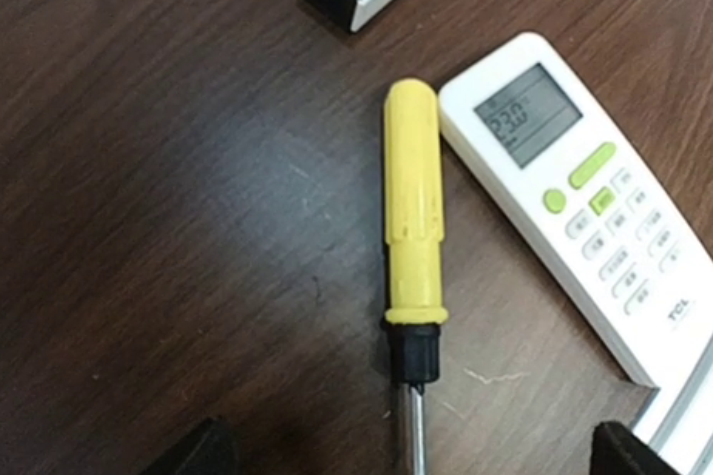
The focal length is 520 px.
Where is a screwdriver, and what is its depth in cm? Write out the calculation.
Position in the image: (415, 315)
Endpoints: (389, 304), (442, 304)
Apparent span = 442 − 389 = 53 px
Real span ≈ 1.6 cm
Depth = focal length × real span ÷ apparent span = 520 × 1.6 ÷ 53 = 15.7 cm
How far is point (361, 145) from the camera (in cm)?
17.9
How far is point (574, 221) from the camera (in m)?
0.172
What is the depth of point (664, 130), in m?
0.213
